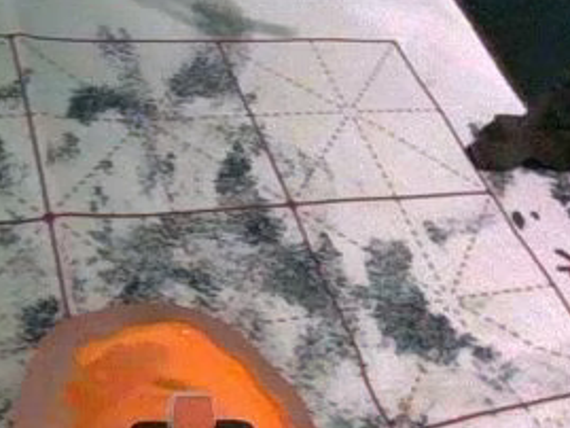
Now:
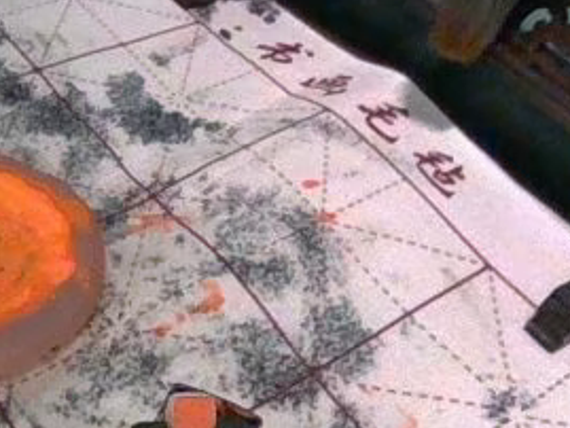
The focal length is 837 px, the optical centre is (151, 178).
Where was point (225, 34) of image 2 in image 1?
[518, 220]
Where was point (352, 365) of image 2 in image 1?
out of view
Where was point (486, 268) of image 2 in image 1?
out of view
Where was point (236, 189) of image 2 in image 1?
out of view
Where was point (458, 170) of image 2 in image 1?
out of view
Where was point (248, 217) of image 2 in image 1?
out of view
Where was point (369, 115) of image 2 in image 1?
out of view
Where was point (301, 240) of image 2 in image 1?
out of view
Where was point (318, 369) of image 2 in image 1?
out of view
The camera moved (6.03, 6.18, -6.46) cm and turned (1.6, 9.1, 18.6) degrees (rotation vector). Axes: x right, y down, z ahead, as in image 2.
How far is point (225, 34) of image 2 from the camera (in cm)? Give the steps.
In image 1: (518, 220)
Lens distortion: small
With the camera's turn undone = (518, 220) rotated by (-1.6, -9.1, -18.6) degrees = (369, 148)
Disparity in x = 369 - 225 = 144 px
Pixels from centre = 369 - 151 = 218 px
Depth = (focal length * move right - pixels from centre * move ahead) / disparity = (837 * 6.03 - 218 * (-6.46)) / 144 = (5047.11 - (-1408.28)) / 144 = 6455.39 / 144 = 44.8 cm
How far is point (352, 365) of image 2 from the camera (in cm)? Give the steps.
In image 1: out of view, so can't triangulate
Depth by eye: about 29.3 cm
